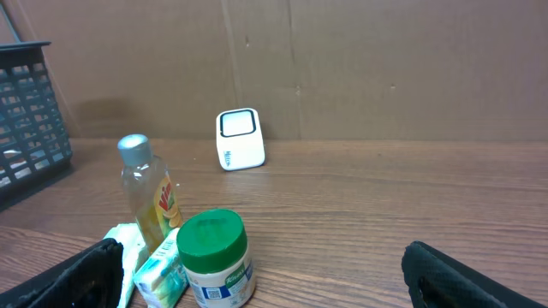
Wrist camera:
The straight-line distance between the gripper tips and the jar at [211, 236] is 18.3 centimetres.
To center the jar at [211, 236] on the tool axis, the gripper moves 5.7 centimetres left and 11.0 centimetres down.
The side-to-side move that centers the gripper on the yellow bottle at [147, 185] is 13.8 centimetres left.
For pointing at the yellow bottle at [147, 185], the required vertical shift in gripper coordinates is down.
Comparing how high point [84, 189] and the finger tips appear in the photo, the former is higher.
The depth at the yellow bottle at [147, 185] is 30.5 centimetres.
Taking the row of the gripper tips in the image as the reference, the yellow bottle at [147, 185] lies above it.
